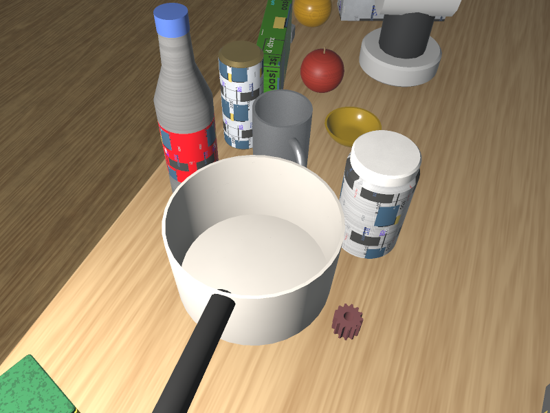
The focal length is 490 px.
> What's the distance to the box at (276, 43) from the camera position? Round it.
Maybe 66 cm.
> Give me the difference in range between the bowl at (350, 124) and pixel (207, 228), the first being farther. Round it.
The bowl at (350, 124) sits 12 cm further back.
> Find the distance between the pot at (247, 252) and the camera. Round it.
About 54 cm from the camera.
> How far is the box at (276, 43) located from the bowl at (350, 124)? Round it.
Around 15 cm, point to point.
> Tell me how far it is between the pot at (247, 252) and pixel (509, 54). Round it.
Around 59 cm.
